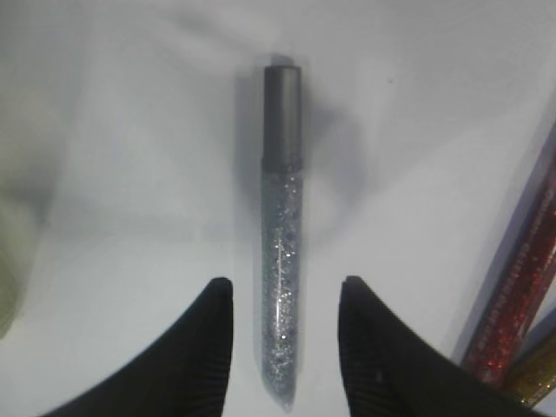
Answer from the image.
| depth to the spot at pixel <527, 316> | 15.5 centimeters |
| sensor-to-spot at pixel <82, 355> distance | 17.3 centimeters |
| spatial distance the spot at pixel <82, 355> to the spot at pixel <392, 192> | 13.7 centimeters |
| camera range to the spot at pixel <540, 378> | 16.6 centimeters |
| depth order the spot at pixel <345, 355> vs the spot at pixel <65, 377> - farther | the spot at pixel <65, 377> |
